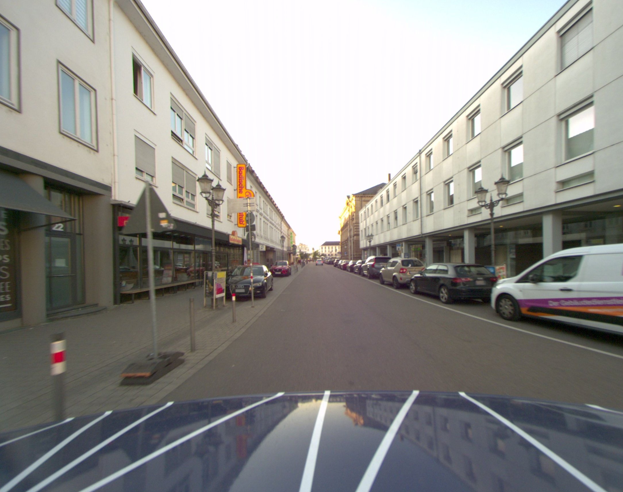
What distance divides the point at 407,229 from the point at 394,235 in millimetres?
4761

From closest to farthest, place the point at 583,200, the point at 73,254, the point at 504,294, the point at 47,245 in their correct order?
the point at 504,294, the point at 47,245, the point at 73,254, the point at 583,200

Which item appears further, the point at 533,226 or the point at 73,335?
the point at 533,226

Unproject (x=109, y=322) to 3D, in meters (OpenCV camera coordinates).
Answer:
(-5.77, 2.22, 7.84)

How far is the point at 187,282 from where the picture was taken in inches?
592

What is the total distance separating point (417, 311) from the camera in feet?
26.1

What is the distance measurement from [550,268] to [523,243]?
1409cm

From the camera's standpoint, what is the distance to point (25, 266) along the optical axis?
7018 millimetres

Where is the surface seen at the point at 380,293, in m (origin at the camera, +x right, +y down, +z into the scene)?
(3.29, 2.26, 12.00)

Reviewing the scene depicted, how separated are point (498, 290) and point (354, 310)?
13.3ft

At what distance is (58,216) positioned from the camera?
22.6 ft

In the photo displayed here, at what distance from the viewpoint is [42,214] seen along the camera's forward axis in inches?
258

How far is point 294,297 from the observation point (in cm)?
1162

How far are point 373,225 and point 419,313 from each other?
38964 mm

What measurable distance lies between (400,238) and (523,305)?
25.4 metres

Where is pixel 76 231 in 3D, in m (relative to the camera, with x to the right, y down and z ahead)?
(-7.52, -0.42, 9.03)

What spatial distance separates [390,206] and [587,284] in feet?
102

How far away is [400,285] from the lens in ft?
41.5

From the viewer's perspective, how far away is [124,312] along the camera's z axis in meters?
9.09

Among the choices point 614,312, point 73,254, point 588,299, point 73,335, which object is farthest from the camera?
point 73,254

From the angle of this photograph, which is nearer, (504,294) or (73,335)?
(504,294)

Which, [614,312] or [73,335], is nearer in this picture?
[614,312]

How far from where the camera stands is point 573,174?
9.77m
